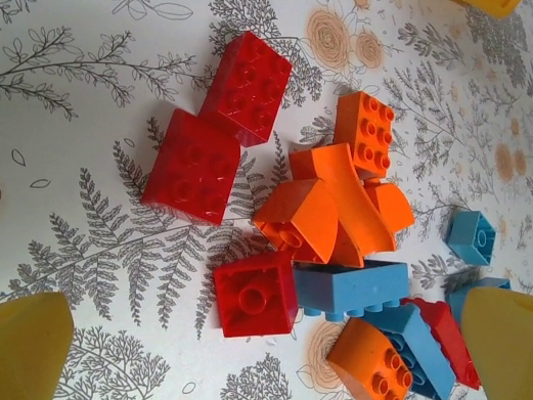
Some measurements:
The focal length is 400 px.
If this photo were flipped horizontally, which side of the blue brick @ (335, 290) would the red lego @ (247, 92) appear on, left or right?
Right
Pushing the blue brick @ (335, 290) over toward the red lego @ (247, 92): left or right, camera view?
Left
